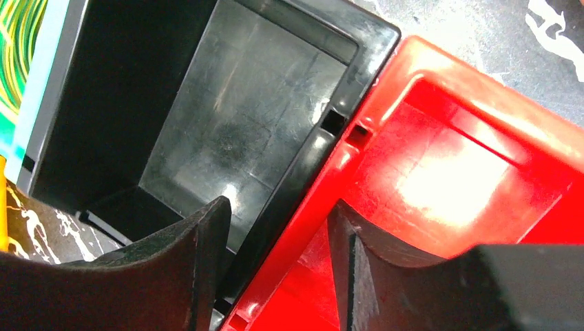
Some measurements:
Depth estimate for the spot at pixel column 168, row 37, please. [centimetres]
About 16.4 centimetres.
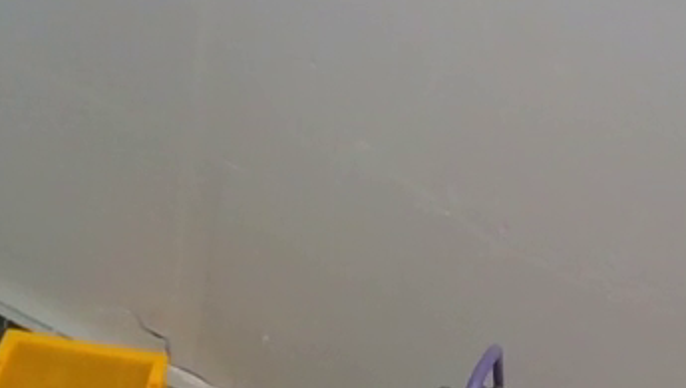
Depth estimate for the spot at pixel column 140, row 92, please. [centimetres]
About 66.9 centimetres.
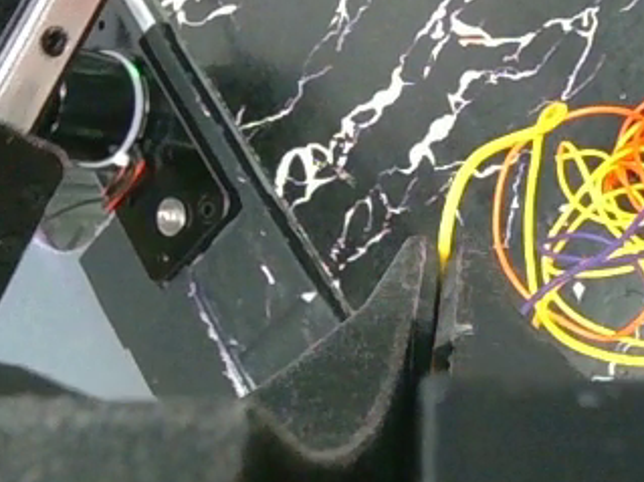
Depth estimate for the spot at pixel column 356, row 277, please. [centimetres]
About 42.3 centimetres.
